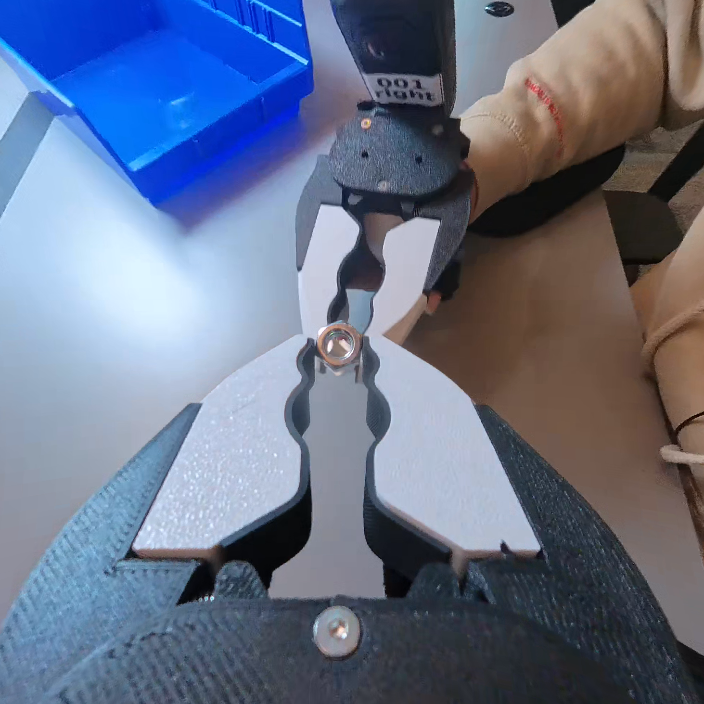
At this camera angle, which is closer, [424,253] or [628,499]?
[424,253]

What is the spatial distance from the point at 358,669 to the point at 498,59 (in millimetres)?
576

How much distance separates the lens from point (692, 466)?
24.7 centimetres

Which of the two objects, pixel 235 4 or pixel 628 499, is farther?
pixel 235 4

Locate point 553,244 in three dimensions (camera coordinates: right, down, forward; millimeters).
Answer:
(170, -90, 340)

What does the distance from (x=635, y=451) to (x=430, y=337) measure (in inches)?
6.08

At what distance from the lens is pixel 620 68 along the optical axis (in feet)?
0.985

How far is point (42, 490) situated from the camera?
0.253 meters

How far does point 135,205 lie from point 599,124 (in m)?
0.404

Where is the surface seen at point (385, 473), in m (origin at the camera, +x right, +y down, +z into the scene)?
(0.006, 0.024, 0.076)

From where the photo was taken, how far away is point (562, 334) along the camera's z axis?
302 millimetres

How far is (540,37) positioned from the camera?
0.474m

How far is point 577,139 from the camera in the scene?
313 millimetres

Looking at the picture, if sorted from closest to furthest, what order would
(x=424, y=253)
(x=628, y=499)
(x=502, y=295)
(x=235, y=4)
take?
(x=424, y=253)
(x=628, y=499)
(x=502, y=295)
(x=235, y=4)

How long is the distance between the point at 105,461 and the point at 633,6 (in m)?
0.504

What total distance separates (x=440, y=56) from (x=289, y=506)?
0.627 feet

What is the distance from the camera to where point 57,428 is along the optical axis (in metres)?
0.272

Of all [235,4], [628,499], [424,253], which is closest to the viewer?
[424,253]

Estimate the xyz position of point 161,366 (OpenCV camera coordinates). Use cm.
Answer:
(-14.8, 1.2, 29.4)

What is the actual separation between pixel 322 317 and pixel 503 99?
0.732ft

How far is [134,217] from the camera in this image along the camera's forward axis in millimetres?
363

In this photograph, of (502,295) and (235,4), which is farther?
(235,4)

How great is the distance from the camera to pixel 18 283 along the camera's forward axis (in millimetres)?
331
